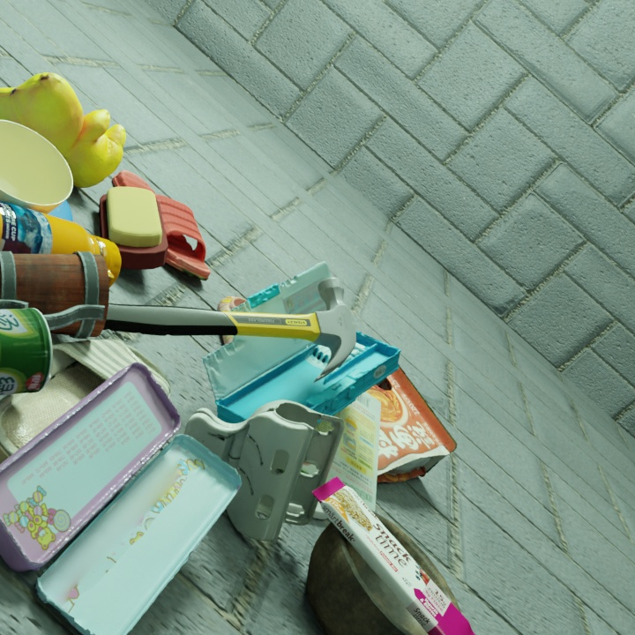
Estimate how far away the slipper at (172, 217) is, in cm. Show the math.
Edge pixels: (129, 171), (202, 280)
Real size across the line of sight ~ 19.4 cm
Apparent size = sqrt((202 - 129)**2 + (280 - 171)**2) = 131 px
Focal length ~ 810 px
Depth = focal length * real size / apparent size = 810 * 19.4 / 131 = 120.0 cm
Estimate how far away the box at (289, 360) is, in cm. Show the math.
Edge pixels: (203, 360), (399, 350)
Real size across the line of sight ~ 22.7 cm
Apparent size = sqrt((399 - 203)**2 + (360 - 350)**2) = 196 px
Depth = focal length * real size / apparent size = 810 * 22.7 / 196 = 93.8 cm
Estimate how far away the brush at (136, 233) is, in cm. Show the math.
Edge pixels: (132, 187), (132, 269)
Real size across the line of sight ~ 10.9 cm
Apparent size = 269 - 187 = 82 px
Depth = focal length * real size / apparent size = 810 * 10.9 / 82 = 107.7 cm
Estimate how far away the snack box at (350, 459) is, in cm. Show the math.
Edge pixels: (373, 396), (366, 505)
Real size across the line of sight ~ 13.2 cm
Apparent size = sqrt((373 - 366)**2 + (505 - 396)**2) = 109 px
Depth = focal length * real size / apparent size = 810 * 13.2 / 109 = 98.1 cm
